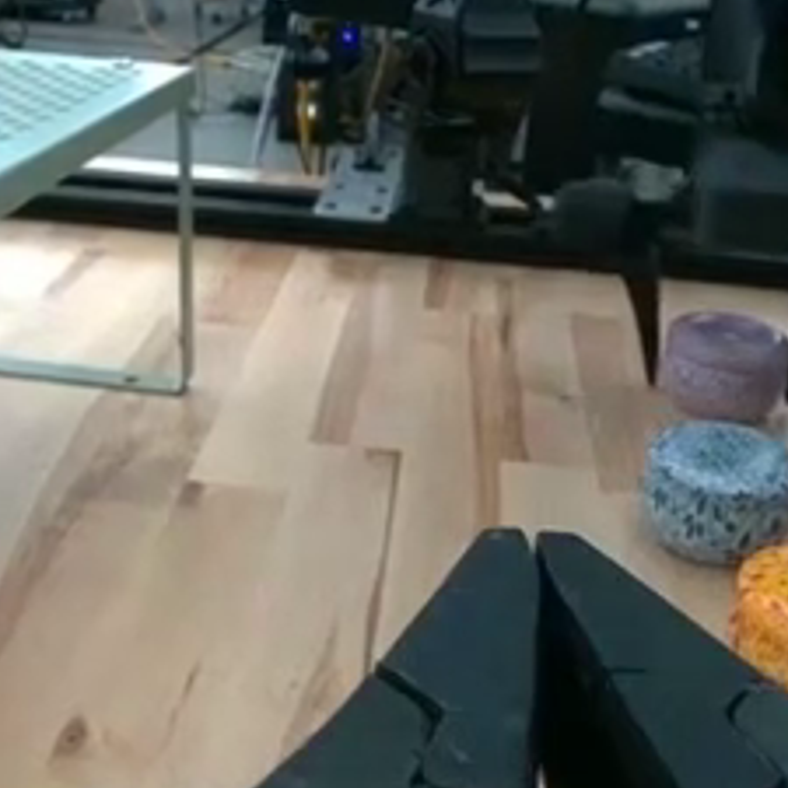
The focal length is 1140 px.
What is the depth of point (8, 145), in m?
0.350
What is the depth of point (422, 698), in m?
0.071
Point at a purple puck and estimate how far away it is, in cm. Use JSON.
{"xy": [726, 355], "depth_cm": 57.6}
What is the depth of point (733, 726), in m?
0.068
